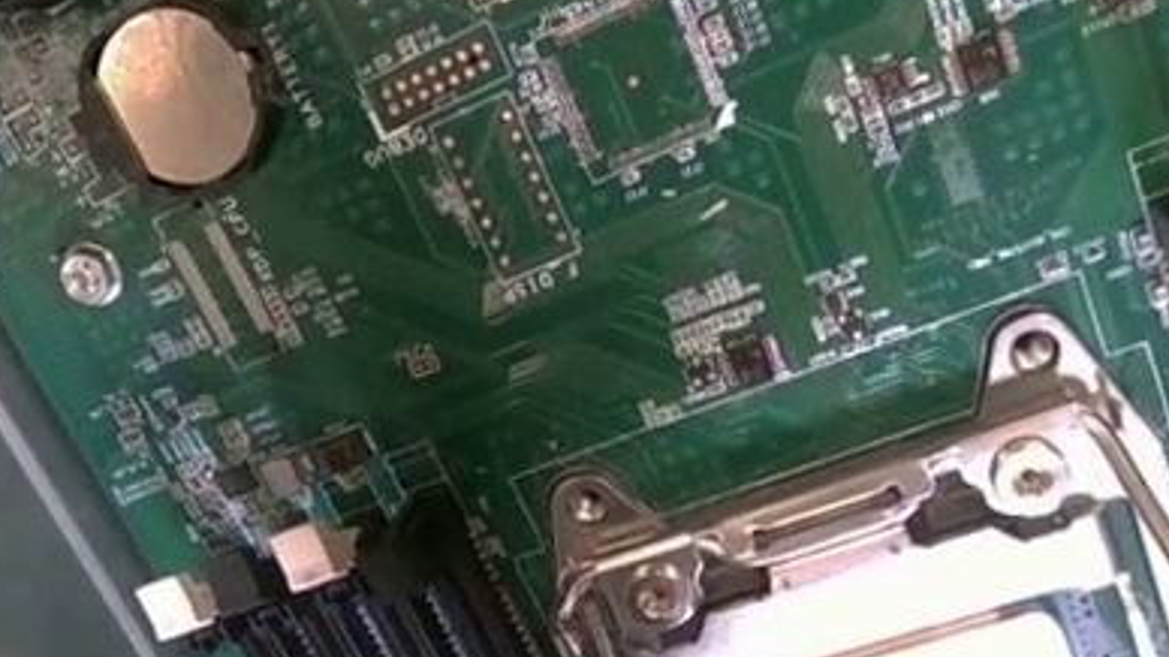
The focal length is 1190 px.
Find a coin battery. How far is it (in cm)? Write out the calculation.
Location: (179, 97)
Endpoints: (135, 13), (239, 169)
Apparent span = √((239 - 135)² + (169 - 13)²) = 187 px
True span ≈ 2.0 cm
Depth = focal length × true span / apparent span = 1190 × 2.0 / 187 = 12.7 cm
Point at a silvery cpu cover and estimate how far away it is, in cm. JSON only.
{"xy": [878, 534], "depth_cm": 14.0}
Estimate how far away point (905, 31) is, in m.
0.124
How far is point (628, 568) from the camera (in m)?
0.149
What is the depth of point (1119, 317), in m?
0.131
